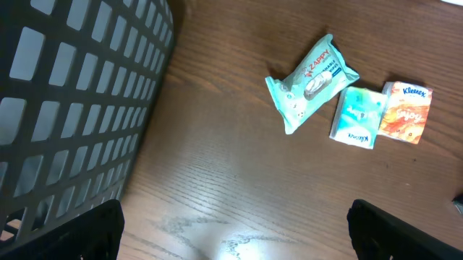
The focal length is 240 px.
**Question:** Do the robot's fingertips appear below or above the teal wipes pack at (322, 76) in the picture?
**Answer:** Below.

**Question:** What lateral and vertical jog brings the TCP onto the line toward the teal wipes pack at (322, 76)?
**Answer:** Right: 11.2 centimeters, up: 0.4 centimeters.

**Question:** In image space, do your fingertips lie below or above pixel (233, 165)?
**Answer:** Below.

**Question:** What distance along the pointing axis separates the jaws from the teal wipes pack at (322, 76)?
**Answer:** 22.6 centimeters.

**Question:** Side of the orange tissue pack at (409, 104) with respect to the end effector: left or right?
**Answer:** Right.

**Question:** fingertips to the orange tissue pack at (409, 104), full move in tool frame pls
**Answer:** Right: 22.3 centimeters, down: 2.8 centimeters, forward: 21.1 centimeters.

